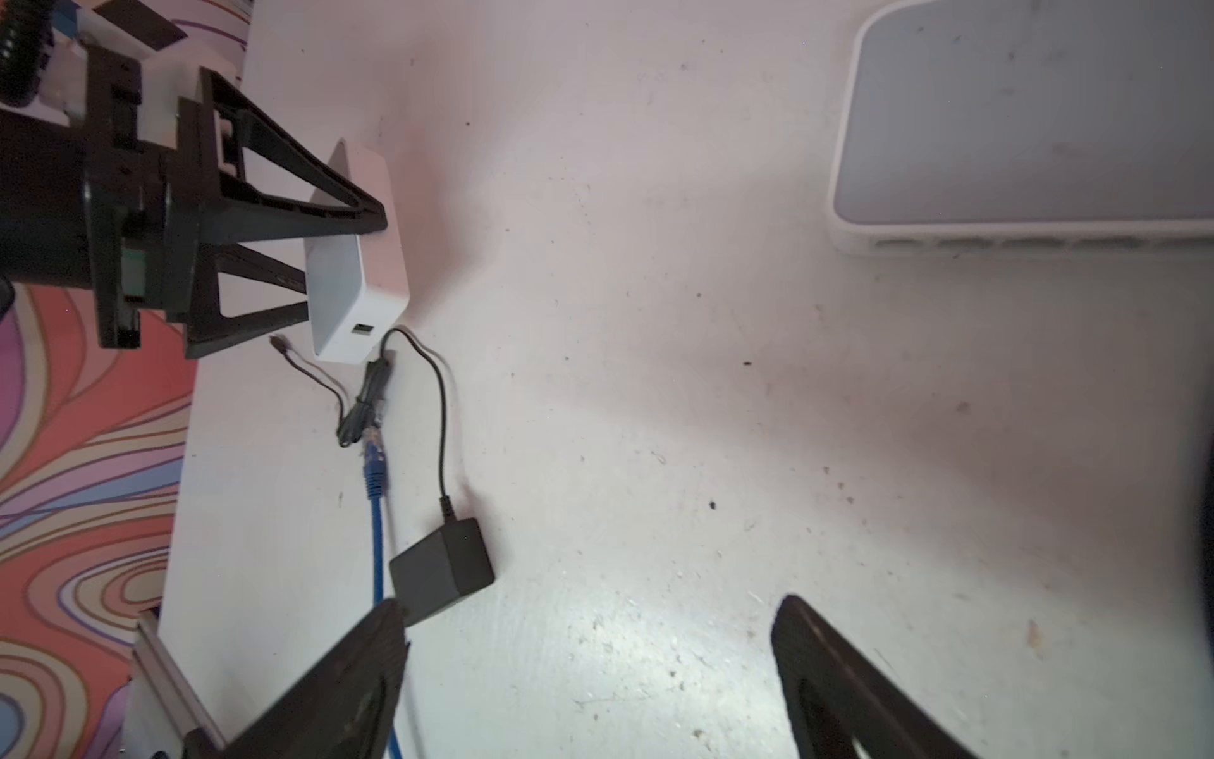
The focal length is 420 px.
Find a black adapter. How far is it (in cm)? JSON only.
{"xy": [440, 570], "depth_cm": 21.3}
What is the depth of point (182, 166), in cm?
14.9
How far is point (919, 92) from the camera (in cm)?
12.8
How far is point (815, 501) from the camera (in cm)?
15.2
